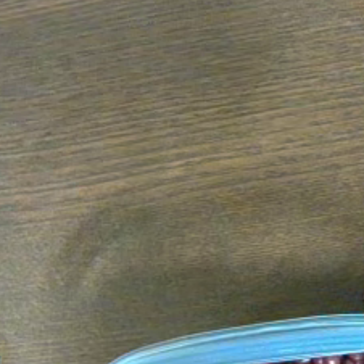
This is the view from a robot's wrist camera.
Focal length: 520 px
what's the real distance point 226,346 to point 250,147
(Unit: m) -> 0.106 m
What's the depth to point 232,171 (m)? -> 0.254 m
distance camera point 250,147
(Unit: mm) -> 253 mm
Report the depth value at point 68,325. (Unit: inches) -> 10.8 in
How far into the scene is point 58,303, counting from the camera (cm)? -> 27.6 cm
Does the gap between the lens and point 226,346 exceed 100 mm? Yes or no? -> yes
